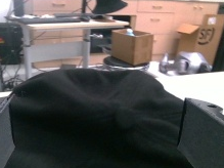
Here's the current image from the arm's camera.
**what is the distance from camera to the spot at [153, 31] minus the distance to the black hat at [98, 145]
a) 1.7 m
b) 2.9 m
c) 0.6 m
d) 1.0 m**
b

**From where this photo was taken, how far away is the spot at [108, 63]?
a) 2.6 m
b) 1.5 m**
b

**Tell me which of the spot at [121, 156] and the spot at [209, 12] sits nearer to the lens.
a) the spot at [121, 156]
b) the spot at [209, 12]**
a

